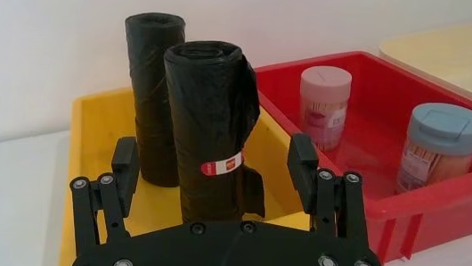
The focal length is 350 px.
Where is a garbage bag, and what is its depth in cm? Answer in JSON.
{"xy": [210, 78], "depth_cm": 20.0}
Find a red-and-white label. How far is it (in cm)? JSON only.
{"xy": [220, 167], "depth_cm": 23.4}
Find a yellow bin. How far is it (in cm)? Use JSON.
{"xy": [101, 116], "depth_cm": 41.8}
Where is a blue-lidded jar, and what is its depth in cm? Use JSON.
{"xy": [446, 133], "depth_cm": 27.0}
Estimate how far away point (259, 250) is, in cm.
10.6
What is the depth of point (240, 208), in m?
0.265
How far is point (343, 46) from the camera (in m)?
0.532
